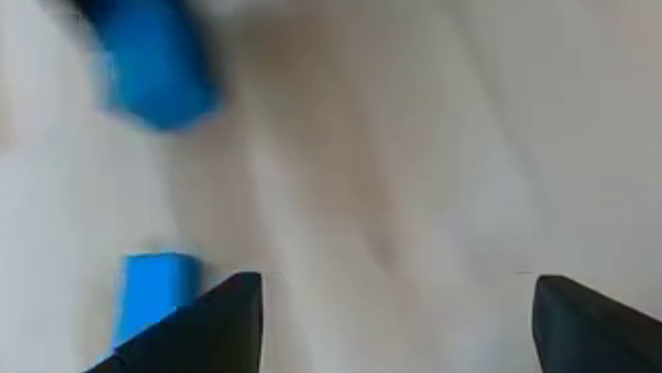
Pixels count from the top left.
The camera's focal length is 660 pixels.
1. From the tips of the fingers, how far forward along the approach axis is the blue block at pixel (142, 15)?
13.5 cm
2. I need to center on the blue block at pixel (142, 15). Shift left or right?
left
